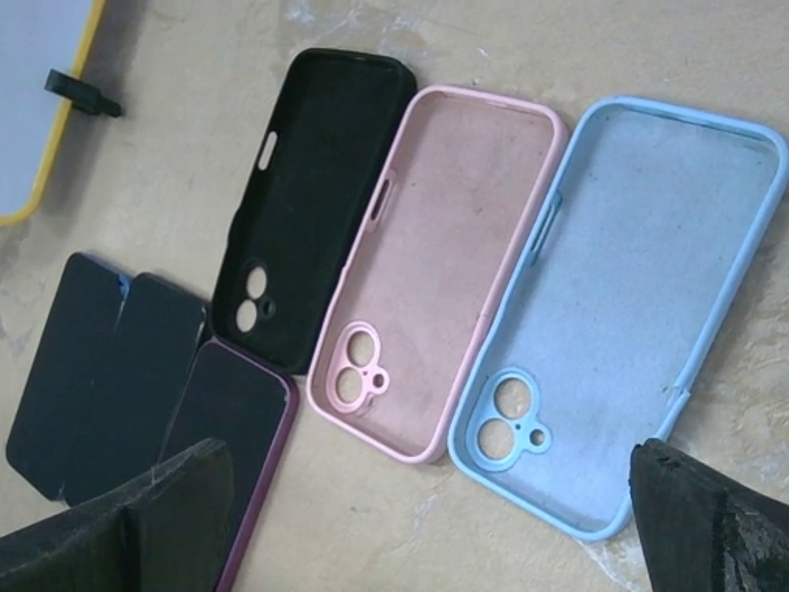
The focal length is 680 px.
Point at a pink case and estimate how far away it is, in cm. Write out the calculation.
Pixel: (477, 146)
Endpoints: (362, 438), (498, 97)
Size in pixels = sqrt((498 - 362)^2 + (438 - 97)^2) = 367 px
True size: about 15.4 cm
Depth = focal length * true size / size in pixels = 680 * 15.4 / 367 = 28.5 cm
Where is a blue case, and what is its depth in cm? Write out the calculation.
Pixel: (670, 182)
Endpoints: (520, 506), (701, 112)
Size in pixels = sqrt((701 - 520)^2 + (506 - 112)^2) = 434 px
True size: about 15.2 cm
Depth = focal length * true size / size in pixels = 680 * 15.2 / 434 = 23.8 cm
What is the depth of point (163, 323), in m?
0.37
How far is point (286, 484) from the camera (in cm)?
32.2
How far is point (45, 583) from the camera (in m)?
0.08
